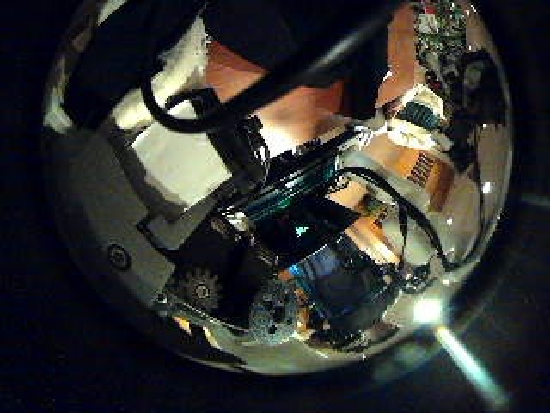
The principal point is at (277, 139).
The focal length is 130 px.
> Can you tell how far the spot at <346, 214> is from the camera? Round it. Tell me briefly.
Roughly 37 centimetres.
> Can you tell how far the spot at <342, 198> is from the camera? Round it. Tell me briefly.
Roughly 270 centimetres.
> Can you tell how far the spot at <372, 200> is from the camera? Round it. Tell me briefly.
Roughly 345 centimetres.
> Can you tell how far the spot at <306, 90> is from the camera? Round it. Tell me briefly.
Roughly 19 centimetres.
> Can you tell how far the spot at <270, 121> is from the camera? Round it. Tell me briefly.
Roughly 18 centimetres.
> Can you tell how far the spot at <325, 176> is from the camera? Round it. Tell me briefly.
Roughly 42 centimetres.
> How far apart are the spot at <346, 214> and the spot at <306, 90> in real space, point to point? Round it. Answer in a sentence.
That's roughly 42 centimetres.
> Camera distance of the spot at <310, 129>? Round it. Answer in a sentence.
It's roughly 22 centimetres from the lens.
